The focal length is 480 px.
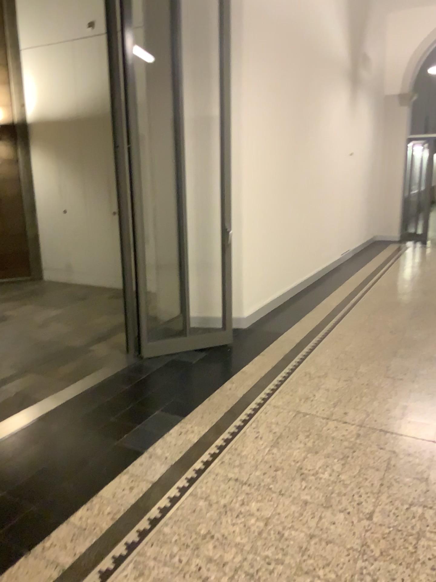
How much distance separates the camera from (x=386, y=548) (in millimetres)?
1935

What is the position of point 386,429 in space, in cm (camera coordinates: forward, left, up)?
(281, -99, -85)

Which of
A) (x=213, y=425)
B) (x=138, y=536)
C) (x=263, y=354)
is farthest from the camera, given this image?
(x=263, y=354)

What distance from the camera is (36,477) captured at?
2400mm

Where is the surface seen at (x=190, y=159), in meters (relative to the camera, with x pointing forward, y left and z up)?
(4.43, 0.24, 1.16)

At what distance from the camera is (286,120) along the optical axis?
4.97 m

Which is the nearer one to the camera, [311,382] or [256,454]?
[256,454]

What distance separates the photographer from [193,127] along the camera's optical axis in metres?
4.37

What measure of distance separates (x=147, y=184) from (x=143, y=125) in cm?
55

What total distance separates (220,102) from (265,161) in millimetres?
990

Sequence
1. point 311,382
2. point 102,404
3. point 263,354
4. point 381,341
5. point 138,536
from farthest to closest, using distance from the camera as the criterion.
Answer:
point 381,341 → point 263,354 → point 311,382 → point 102,404 → point 138,536

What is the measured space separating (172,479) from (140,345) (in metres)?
1.73

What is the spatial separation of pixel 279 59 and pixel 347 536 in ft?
13.9

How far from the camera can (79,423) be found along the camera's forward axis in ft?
9.53

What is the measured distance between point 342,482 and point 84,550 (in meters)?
1.22

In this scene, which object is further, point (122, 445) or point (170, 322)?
point (170, 322)

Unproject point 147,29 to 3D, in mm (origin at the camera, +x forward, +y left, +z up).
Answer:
(4336, 628, 2303)

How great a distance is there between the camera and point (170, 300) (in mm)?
4730

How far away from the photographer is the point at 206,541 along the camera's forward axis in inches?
77.7

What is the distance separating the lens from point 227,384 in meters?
3.43

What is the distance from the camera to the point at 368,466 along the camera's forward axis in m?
2.47

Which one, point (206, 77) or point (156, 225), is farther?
point (156, 225)

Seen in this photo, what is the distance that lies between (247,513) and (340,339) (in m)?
2.46
